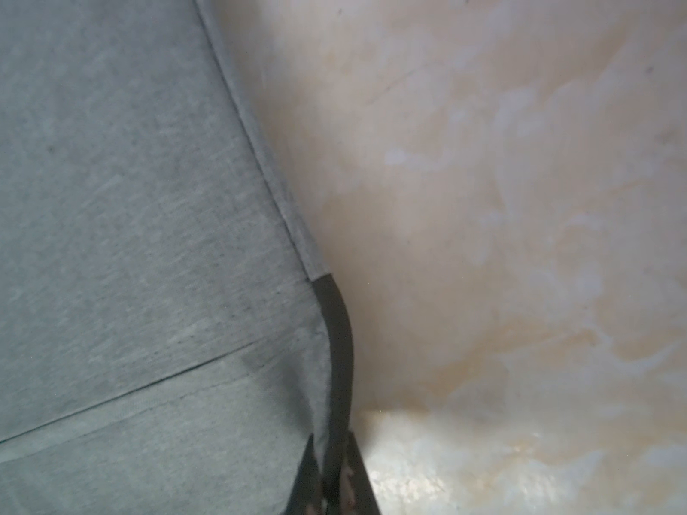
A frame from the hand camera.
distance from camera to the spot at [135, 110]? No need to be exact.
=> Approximately 3 in.
What's the camera depth reading for the spot at [487, 346]? No need to be exact.
=> Roughly 4 in from the viewpoint.
Does the spot at [123, 71] lie beyond 2 in of the camera? Write 1 for yes and 0 for no.
=> 1
So how far away from us is the spot at [199, 165] in this picture? No need to be exact.
=> Depth: 3 in.
